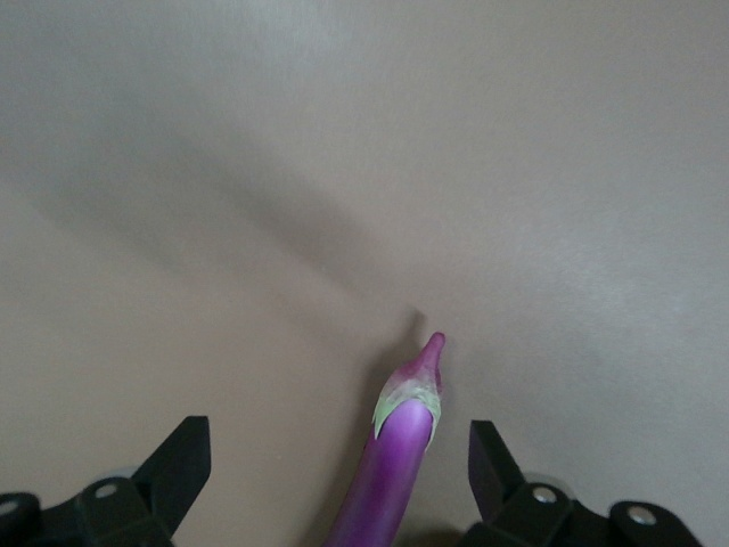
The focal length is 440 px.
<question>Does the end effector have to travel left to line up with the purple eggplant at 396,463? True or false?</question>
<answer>False.</answer>
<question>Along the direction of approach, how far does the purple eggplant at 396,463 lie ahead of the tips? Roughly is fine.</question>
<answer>8 centimeters more.</answer>
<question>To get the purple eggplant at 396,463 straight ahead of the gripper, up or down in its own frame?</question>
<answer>The gripper should go down.</answer>
